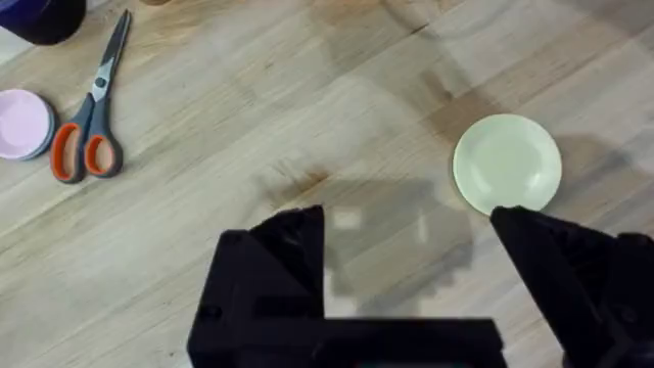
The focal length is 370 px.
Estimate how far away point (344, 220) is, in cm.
41.1
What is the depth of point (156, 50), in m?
0.436
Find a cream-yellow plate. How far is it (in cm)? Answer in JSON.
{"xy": [508, 163], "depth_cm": 40.5}
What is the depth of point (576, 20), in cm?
41.9
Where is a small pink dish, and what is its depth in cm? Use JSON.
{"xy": [21, 125], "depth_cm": 42.3}
